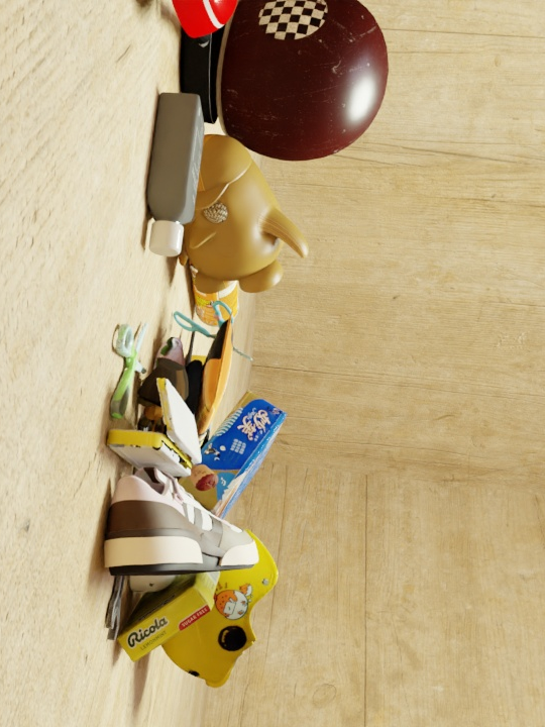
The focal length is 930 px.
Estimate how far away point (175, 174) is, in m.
1.031
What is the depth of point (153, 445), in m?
0.987
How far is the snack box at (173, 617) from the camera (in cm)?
120.2
